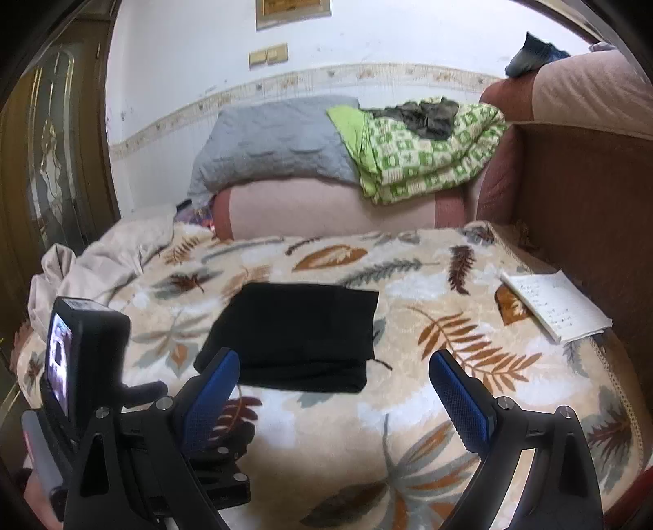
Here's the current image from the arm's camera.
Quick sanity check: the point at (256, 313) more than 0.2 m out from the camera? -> yes
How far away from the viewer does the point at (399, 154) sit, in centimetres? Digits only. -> 52.8
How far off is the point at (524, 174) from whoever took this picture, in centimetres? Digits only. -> 50.9
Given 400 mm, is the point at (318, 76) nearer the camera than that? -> no
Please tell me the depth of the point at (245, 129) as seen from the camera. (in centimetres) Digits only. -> 68.3
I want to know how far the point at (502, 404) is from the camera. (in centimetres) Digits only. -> 6.7
